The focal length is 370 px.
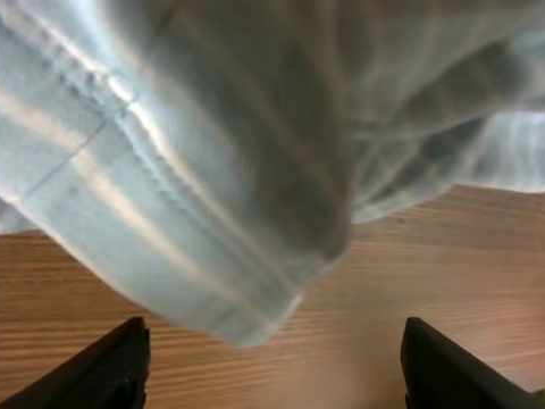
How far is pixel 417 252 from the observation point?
0.530 ft

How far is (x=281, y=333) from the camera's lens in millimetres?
175

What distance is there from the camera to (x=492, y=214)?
6.27 inches

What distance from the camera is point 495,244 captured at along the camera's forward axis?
180 mm

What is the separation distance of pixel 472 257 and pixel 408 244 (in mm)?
51

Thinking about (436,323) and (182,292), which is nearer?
(182,292)

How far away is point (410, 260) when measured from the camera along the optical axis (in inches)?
6.51

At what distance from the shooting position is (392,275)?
0.17m

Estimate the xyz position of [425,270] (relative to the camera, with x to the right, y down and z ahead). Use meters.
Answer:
(0.074, 0.032, 0.176)

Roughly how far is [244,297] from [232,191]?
30 mm

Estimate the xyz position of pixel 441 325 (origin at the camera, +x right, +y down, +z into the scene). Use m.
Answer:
(0.108, 0.077, 0.232)

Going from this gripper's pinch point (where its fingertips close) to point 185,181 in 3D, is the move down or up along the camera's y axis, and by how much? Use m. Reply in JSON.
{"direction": "up", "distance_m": 0.038}

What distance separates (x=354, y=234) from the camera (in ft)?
0.46

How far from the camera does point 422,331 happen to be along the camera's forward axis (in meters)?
0.08

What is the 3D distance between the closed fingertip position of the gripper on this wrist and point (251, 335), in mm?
7

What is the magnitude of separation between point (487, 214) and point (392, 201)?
3.10 inches

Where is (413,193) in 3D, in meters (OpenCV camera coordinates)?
(0.041, -0.003, 0.106)

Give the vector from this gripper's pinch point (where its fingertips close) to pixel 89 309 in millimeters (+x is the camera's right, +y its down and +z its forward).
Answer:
(-62, 1, 28)

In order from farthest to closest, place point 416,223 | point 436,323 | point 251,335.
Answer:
1. point 436,323
2. point 416,223
3. point 251,335

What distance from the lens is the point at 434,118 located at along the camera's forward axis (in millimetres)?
87

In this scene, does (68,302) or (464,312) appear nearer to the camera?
(68,302)

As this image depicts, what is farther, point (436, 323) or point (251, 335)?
point (436, 323)

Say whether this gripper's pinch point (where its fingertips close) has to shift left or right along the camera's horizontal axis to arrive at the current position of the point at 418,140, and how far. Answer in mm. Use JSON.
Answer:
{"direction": "right", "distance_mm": 38}

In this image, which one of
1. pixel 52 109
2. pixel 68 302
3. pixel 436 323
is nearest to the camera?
pixel 52 109

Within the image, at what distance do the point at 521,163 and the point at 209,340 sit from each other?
0.14m

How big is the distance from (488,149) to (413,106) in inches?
1.67
